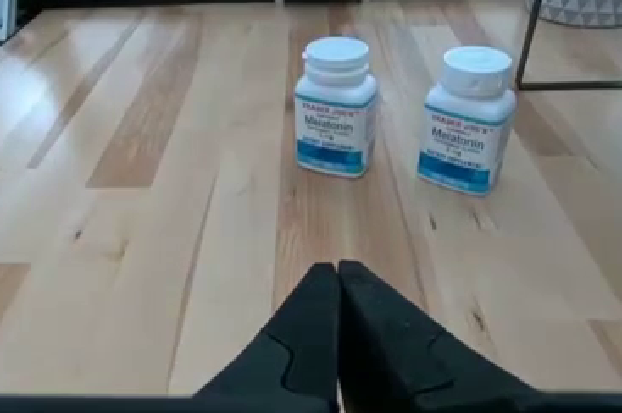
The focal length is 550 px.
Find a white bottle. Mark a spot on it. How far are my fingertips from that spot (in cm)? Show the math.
Where the fingertips would meet: at (342, 290), depth ≈ 10.9 cm
White bottle: at (472, 97), depth ≈ 31.7 cm
Forward = object depth - fingertip depth = 31.7 - 10.9 = 20.8 cm
Right of the fingertips ≈ 9.5 cm
Down from the fingertips ≈ -7.6 cm
Distance = √(forward² + right² + down²) = √(20.8² + 9.5² + (-7.6)²) = 24.1 cm
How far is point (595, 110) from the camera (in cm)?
43.9
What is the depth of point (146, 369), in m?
0.253
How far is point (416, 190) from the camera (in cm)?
36.0
